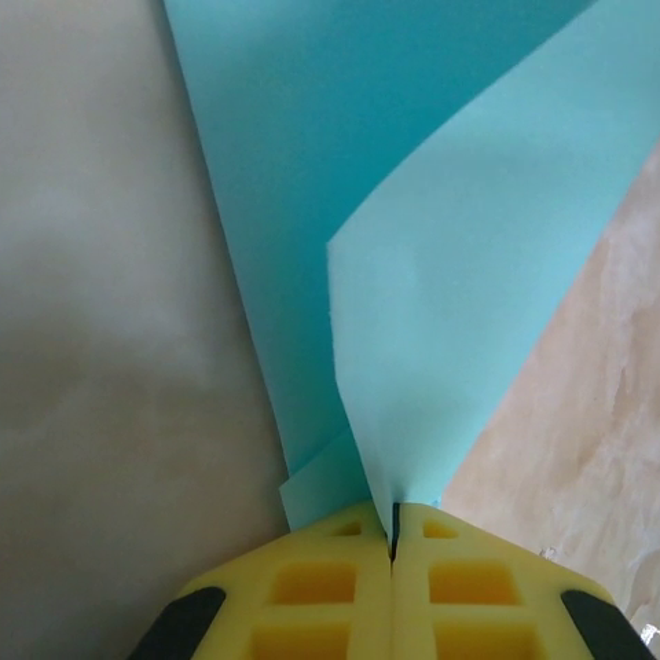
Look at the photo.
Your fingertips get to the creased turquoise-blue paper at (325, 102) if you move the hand 0.9 cm to the left, 6.8 cm up and 0.5 cm forward.
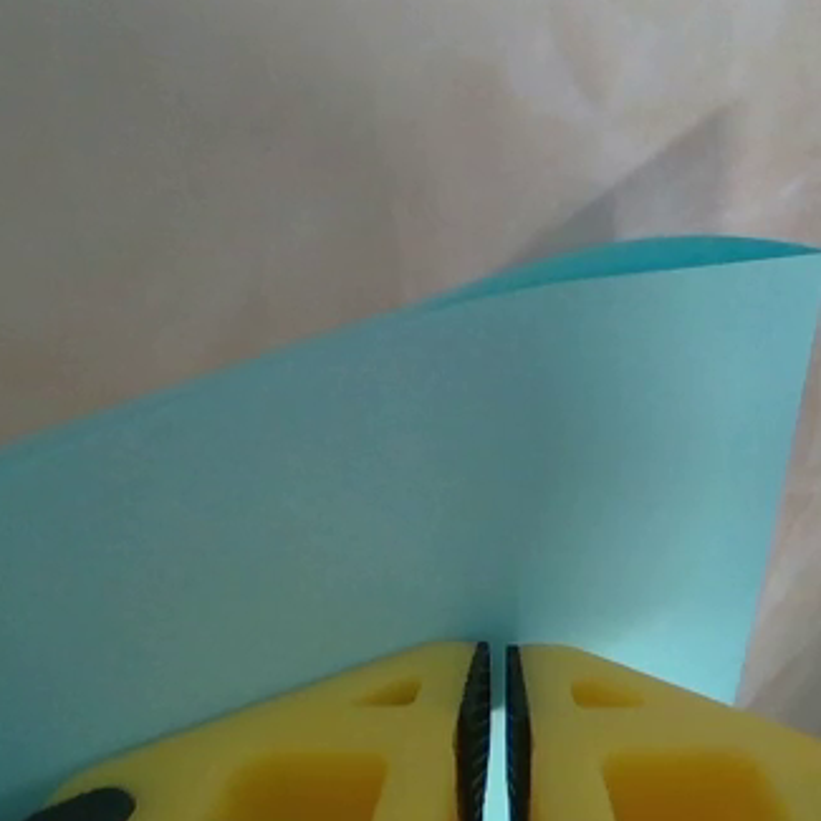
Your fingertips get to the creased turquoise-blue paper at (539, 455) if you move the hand 0.4 cm to the right, 2.2 cm up and 0.6 cm forward.
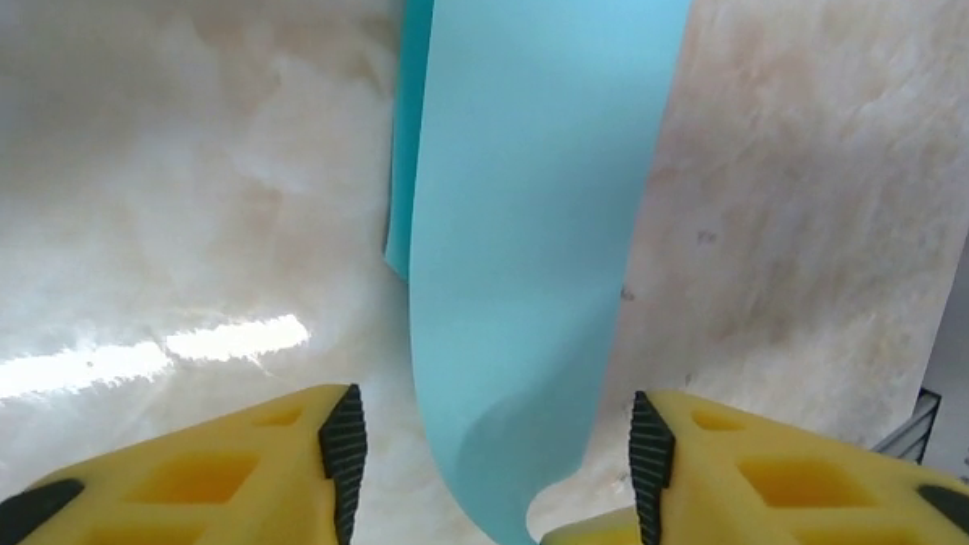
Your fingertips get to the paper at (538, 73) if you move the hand 1.1 cm to the right, 2.1 cm up and 10.7 cm forward.
